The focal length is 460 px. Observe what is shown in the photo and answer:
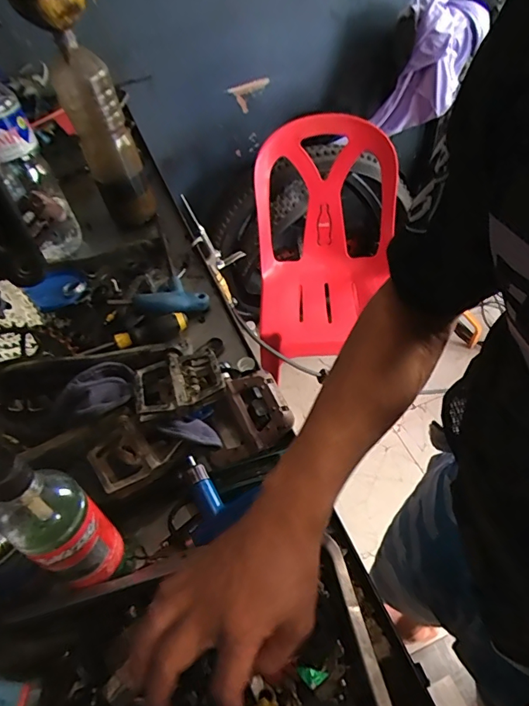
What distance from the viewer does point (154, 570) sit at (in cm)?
43.4

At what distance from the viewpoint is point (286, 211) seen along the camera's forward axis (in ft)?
4.88

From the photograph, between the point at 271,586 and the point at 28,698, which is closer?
the point at 271,586

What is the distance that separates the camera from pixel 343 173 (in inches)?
51.77

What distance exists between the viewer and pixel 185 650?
1.021ft

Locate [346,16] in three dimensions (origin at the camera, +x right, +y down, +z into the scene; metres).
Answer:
(0.243, -0.997, 1.385)

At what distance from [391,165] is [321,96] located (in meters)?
0.47

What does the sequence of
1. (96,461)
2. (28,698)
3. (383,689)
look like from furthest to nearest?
1. (96,461)
2. (28,698)
3. (383,689)

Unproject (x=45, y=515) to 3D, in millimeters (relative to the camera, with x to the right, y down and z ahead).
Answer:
(-178, 132, 376)

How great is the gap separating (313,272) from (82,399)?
994mm

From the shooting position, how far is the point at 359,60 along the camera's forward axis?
1.50 m

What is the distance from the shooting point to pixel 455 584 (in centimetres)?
47.5

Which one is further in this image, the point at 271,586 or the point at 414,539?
the point at 414,539

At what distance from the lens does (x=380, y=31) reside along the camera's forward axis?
4.765 feet

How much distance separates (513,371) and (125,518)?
1.325ft

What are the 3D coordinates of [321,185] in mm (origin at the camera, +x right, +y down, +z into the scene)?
(166, -487, 1353)

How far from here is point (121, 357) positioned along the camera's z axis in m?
0.56

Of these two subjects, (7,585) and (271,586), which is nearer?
(271,586)

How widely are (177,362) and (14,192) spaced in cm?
52.1

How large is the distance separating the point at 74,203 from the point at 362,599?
99.1cm

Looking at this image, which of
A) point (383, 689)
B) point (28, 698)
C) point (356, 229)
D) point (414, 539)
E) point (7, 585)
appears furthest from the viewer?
point (356, 229)

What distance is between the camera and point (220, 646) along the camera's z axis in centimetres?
31.3

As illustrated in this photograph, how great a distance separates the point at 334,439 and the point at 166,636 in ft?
0.60
